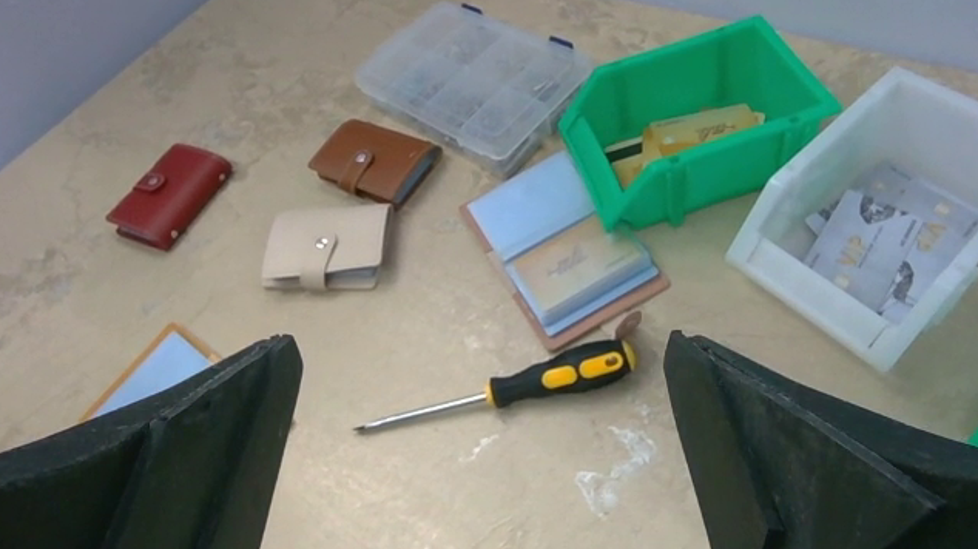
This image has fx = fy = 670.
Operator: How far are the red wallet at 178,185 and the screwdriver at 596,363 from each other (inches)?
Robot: ~17.4 inches
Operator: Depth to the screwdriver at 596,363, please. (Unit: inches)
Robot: ~17.4 inches
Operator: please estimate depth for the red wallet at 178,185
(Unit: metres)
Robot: ~0.646 metres
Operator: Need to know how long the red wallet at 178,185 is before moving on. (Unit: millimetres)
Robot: ~107 millimetres
